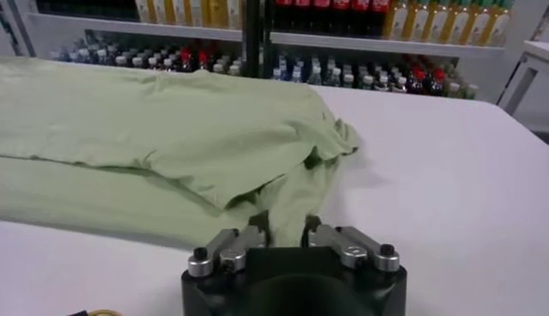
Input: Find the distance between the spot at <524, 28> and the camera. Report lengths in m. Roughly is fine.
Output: 0.95 m
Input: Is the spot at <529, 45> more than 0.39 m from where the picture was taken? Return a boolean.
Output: true
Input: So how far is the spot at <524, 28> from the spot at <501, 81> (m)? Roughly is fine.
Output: 0.17 m
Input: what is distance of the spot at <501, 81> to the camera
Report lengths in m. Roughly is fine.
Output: 1.02 m
